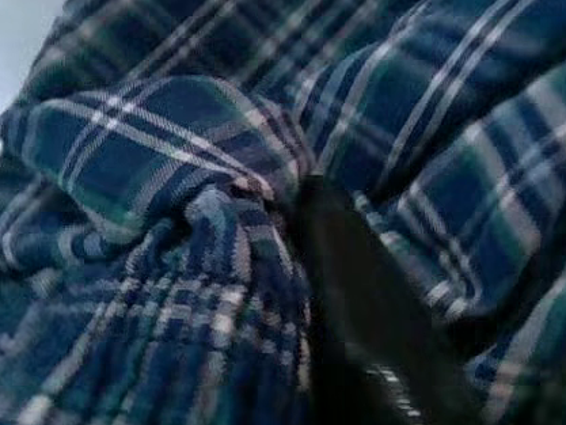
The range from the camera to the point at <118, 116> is 4 inches.
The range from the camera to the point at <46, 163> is 4 inches.
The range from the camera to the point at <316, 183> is 3 inches.
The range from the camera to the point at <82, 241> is 3 inches.
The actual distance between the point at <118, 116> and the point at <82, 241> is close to 1 inch.
